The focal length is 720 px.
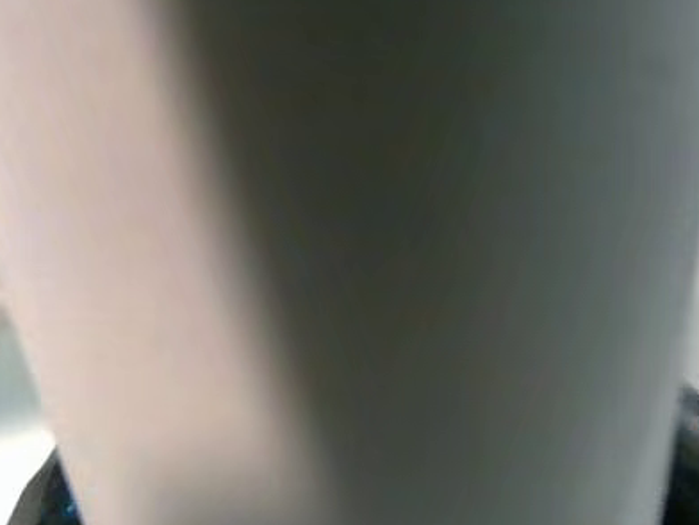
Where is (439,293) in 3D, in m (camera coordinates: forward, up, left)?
(0.053, -0.002, -0.006)

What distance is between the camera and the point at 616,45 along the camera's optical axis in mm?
50

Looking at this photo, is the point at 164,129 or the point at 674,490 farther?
the point at 674,490

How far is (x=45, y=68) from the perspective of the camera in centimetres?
4.7

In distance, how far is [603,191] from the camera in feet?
0.179

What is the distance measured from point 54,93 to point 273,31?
0.053ft

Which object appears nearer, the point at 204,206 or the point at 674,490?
the point at 204,206

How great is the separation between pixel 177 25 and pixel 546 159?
2.6cm

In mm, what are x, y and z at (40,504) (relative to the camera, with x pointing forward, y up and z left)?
(63, -22, 28)

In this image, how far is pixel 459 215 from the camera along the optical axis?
50mm

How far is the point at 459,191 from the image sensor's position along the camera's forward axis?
0.049 metres

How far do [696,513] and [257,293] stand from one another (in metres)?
0.045

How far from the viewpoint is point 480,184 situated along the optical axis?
5.0 cm

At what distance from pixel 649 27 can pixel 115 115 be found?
0.037 meters

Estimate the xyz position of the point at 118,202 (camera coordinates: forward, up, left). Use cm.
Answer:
(5.0, 0.4, 1.6)

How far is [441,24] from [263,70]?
0.011 meters

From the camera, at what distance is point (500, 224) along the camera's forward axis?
52mm

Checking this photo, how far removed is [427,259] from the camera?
0.051m

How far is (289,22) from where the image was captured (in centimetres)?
4.3
